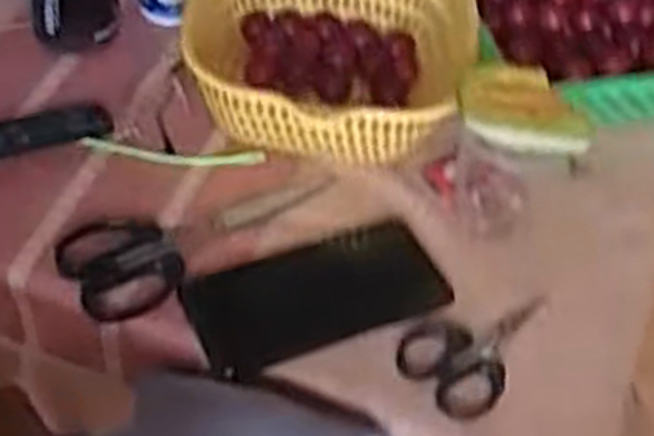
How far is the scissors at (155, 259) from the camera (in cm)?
73.1
